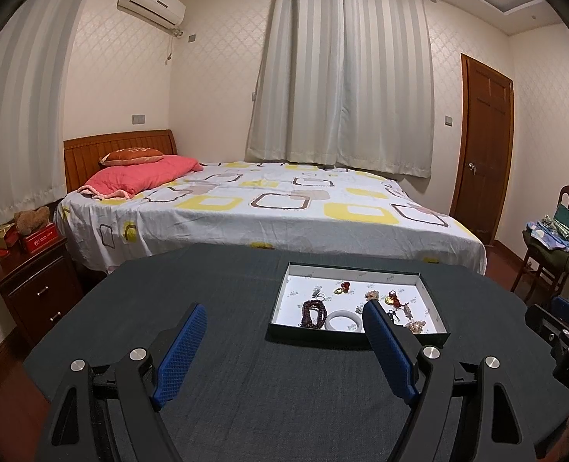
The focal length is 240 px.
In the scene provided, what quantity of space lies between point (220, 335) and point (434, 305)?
1.403 feet

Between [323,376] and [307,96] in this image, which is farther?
[307,96]

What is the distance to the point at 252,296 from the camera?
0.483 metres

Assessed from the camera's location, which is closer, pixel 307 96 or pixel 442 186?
pixel 307 96

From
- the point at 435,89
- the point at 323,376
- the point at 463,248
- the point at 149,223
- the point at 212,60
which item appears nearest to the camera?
the point at 323,376

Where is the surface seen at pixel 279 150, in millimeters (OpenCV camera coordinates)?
(-42, -711, 2009)

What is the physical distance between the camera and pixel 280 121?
6.254ft

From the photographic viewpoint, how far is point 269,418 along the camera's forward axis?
234mm

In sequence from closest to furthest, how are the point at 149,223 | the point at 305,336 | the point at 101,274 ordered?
1. the point at 305,336
2. the point at 149,223
3. the point at 101,274

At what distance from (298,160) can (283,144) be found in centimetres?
19.5

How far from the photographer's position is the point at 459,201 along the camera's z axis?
191.5cm

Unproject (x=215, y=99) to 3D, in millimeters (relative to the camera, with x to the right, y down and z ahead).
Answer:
(-649, -1261, 1945)

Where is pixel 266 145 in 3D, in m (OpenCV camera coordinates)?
(-0.153, -0.755, 1.982)

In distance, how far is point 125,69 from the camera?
1.263m

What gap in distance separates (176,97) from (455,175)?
9.525 ft

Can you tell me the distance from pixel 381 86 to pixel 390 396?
7.029ft

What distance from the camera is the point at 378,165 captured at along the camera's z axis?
1.882 m

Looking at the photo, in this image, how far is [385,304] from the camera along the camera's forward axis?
1.489ft

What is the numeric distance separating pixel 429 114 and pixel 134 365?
2371 mm

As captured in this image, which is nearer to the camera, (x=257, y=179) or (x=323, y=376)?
(x=323, y=376)

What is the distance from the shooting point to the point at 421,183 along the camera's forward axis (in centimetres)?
195.2

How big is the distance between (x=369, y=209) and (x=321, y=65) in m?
1.574

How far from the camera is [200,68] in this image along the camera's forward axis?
183.2 cm
